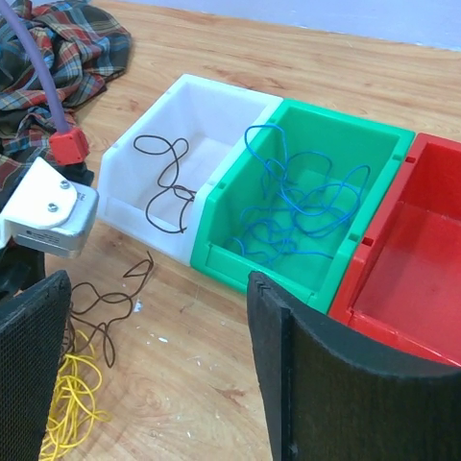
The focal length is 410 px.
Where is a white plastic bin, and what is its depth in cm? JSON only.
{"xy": [206, 109], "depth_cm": 46.2}
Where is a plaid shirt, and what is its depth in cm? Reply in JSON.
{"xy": [79, 34], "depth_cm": 59.9}
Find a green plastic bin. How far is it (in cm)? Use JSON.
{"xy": [358, 141], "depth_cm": 37.0}
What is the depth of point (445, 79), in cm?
48.3
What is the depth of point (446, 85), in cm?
47.7
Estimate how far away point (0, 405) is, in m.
0.09
